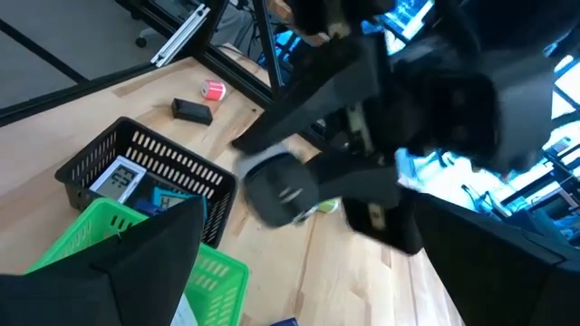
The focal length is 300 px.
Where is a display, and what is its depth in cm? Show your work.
Location: (115, 184)
Edges: (106, 170), (132, 190)
Span in the image = sqrt((132 - 106)^2 + (190 - 170)^2) = 33 px
Real span: about 3.5 cm
Depth = focal length * real span / span in the image = 300 * 3.5 / 33 = 31.8 cm
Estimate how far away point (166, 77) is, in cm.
52.5
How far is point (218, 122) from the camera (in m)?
0.521
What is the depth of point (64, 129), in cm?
34.2
